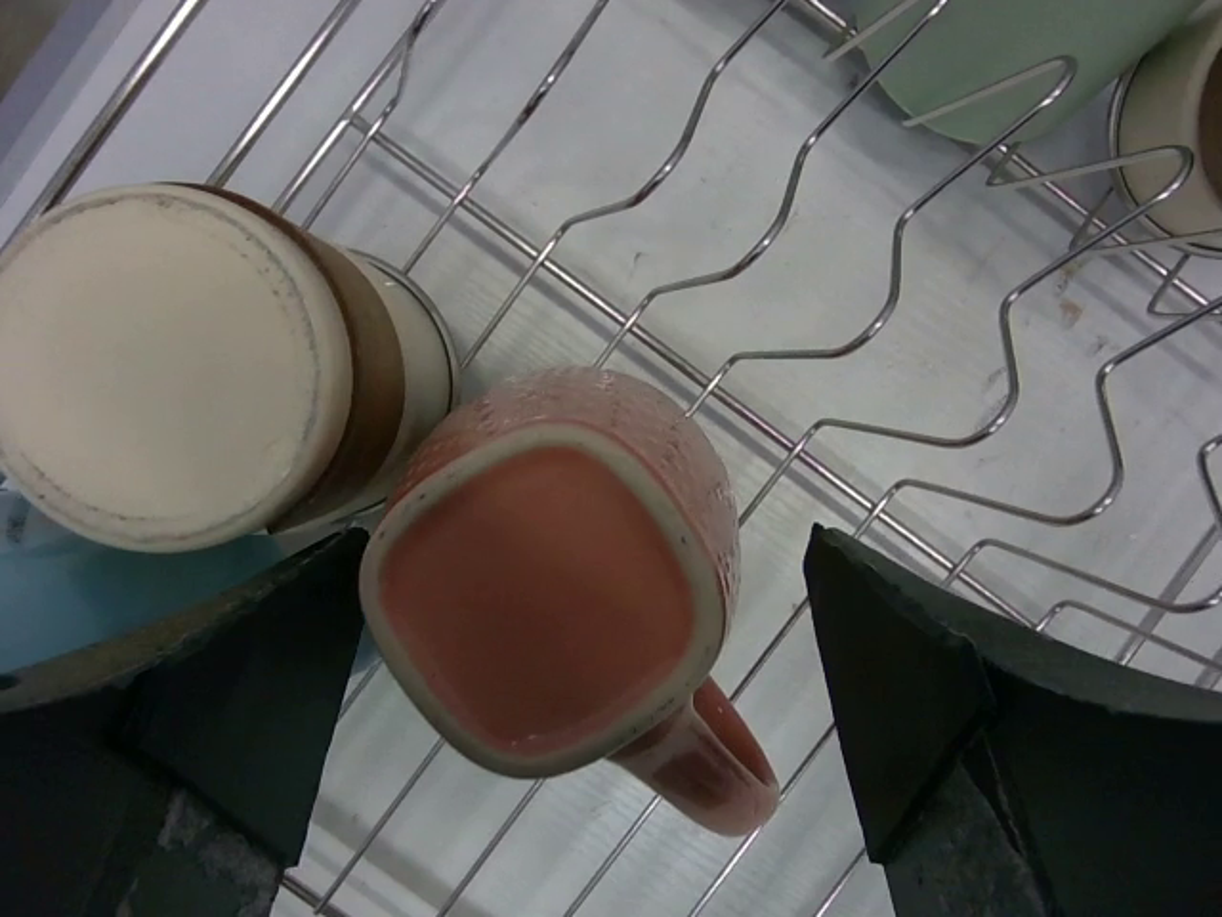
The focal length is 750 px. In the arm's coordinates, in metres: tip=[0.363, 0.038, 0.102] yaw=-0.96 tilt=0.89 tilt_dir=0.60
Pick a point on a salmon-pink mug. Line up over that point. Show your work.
Salmon-pink mug: at (554, 593)
Spot straight below the gripper: (582, 587)
Offset right in the picture ~ -0.002 m
Offset up in the picture ~ 0.004 m
Picture right, in the arm's axes = (cos(yaw), sin(yaw)) = (cos(-0.96), sin(-0.96)) = (0.574, -0.819)
Picture up, in the arm's axes = (-sin(yaw), cos(yaw)) = (0.819, 0.574)
Move = offset right * picture right + offset up * picture up = -0.002 * (0.574, -0.819) + 0.004 * (0.819, 0.574) = (0.002, 0.004) m
Target = tip + move = (0.363, 0.038) + (0.002, 0.004) = (0.365, 0.042) m
Length of the move = sqrt(0.002**2 + 0.004**2) = 0.004 m
Lined up before moving (within 0.02 m)? 0.004 < 0.02, so yes
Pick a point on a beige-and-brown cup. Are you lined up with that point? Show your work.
Beige-and-brown cup: at (172, 363)
Spot straight below the gripper: (582, 587)
Offset right in the picture ~ -0.068 m
Offset up in the picture ~ 0.040 m
Picture right, in the arm's axes = (cos(yaw), sin(yaw)) = (cos(-0.96), sin(-0.96)) = (0.574, -0.819)
Picture up, in the arm's axes = (-sin(yaw), cos(yaw)) = (0.819, 0.574)
Move = offset right * picture right + offset up * picture up = -0.068 * (0.574, -0.819) + 0.040 * (0.819, 0.574) = (-0.006, 0.079) m
Target = tip + move = (0.363, 0.038) + (-0.006, 0.079) = (0.357, 0.117) m
Length of the move = sqrt((-0.006)**2 + 0.079**2) = 0.079 m
Lined up (within 0.02 m)? 0.079 >= 0.02, so no
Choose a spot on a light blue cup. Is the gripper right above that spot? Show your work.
Light blue cup: at (96, 602)
Spot straight below the gripper: (582, 587)
Offset right in the picture ~ -0.087 m
Offset up in the picture ~ -0.002 m
Picture right, in the arm's axes = (cos(yaw), sin(yaw)) = (cos(-0.96), sin(-0.96)) = (0.574, -0.819)
Picture up, in the arm's axes = (-sin(yaw), cos(yaw)) = (0.819, 0.574)
Move = offset right * picture right + offset up * picture up = -0.087 * (0.574, -0.819) + (-0.002) * (0.819, 0.574) = (-0.052, 0.070) m
Target = tip + move = (0.363, 0.038) + (-0.052, 0.070) = (0.311, 0.108) m
Length of the move = sqrt((-0.052)**2 + 0.070**2) = 0.087 m
Lined up (within 0.02 m)? 0.087 >= 0.02, so no
